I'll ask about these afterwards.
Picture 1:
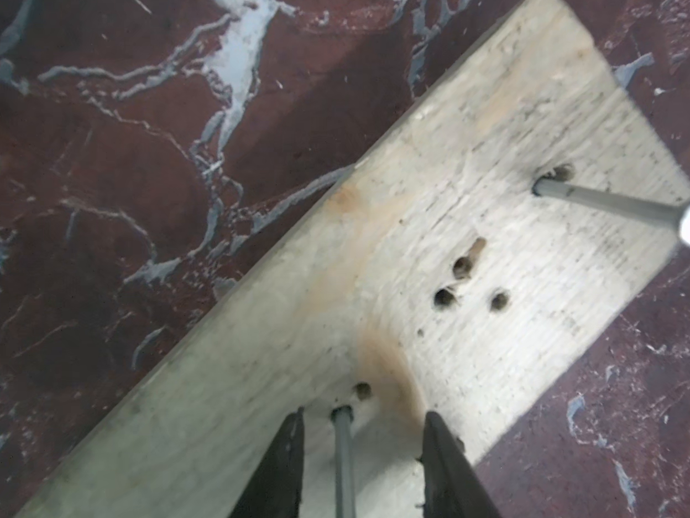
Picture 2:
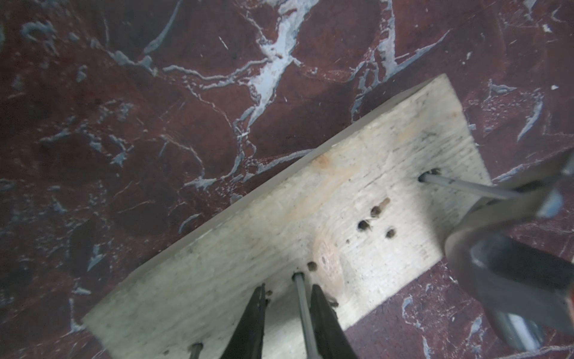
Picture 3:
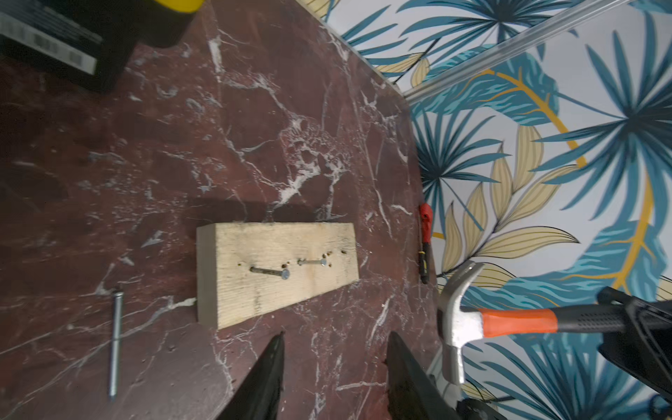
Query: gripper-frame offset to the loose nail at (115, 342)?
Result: Left 15 centimetres, down 6 centimetres, forward 5 centimetres
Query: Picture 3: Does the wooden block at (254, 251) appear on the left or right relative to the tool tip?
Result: Left
